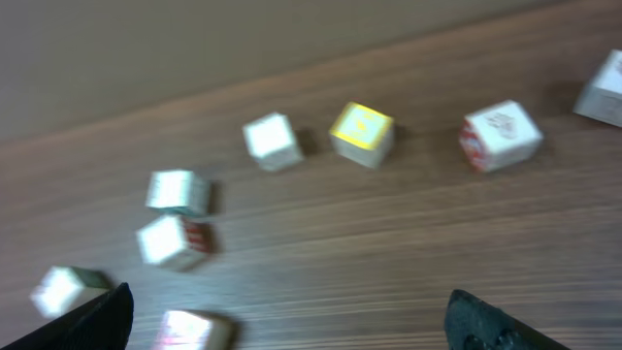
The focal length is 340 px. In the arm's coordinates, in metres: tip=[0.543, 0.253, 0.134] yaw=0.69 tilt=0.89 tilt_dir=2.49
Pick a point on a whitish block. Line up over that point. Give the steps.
Whitish block: at (501, 137)
Where the gripper would land: (347, 323)
Offset right in the image: about 0.107 m
Offset up in the image: about 0.104 m
Image right, in the arm's axes = (cos(yaw), sin(yaw)) = (cos(0.69), sin(0.69)) = (0.771, 0.637)
Image up, in the arm's axes = (-sin(yaw), cos(yaw)) = (-0.637, 0.771)
Move = offset right * image right + offset up * image up = 0.107 * (0.771, 0.637) + 0.104 * (-0.637, 0.771) = (0.016, 0.148) m
Target = tip + move = (0.543, 0.253) + (0.016, 0.148) = (0.559, 0.401) m
Length of the move = sqrt(0.016^2 + 0.148^2) = 0.149 m
Lined up already (within 0.02 m)? 0.149 >= 0.02, so no
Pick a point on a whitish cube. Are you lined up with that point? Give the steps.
Whitish cube: at (361, 131)
Where the gripper would land: (347, 323)
Offset right in the image: about 0.022 m
Offset up in the image: about 0.123 m
Image right, in the arm's axes = (cos(yaw), sin(yaw)) = (cos(0.69), sin(0.69)) = (0.771, 0.637)
Image up, in the arm's axes = (-sin(yaw), cos(yaw)) = (-0.637, 0.771)
Move = offset right * image right + offset up * image up = 0.022 * (0.771, 0.637) + 0.123 * (-0.637, 0.771) = (-0.061, 0.109) m
Target = tip + move = (0.543, 0.253) + (-0.061, 0.109) = (0.482, 0.362) m
Length of the move = sqrt((-0.061)^2 + 0.109^2) = 0.125 m
Lined up (within 0.02 m)? 0.125 >= 0.02, so no
